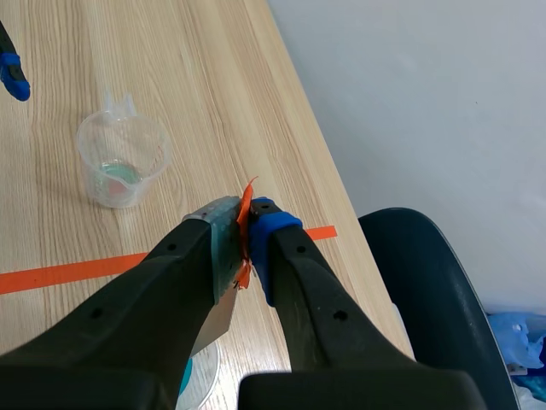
Question: the plate at 203,375 further than 89 cm from cam
Answer: no

Question: what is distance of the point at 358,122 to the camera
Use cm. No need to be exact.
Answer: Close to 105 cm.

Question: Determine whether the point at 416,240 is located at a distance greater than 35 cm from the camera.
Answer: yes

Question: I'd like the distance from the camera to the point at 55,248. Use cm. No need to be exact.
Answer: About 35 cm from the camera.

Question: Measure how far the plate at 203,375 and the point at 416,240 are from each other. Use cm. No need to be exact.
Answer: Looks like 42 cm.

Question: I need to know: is the point at 23,51 nearer the camera than the point at 496,61 is?
Answer: yes

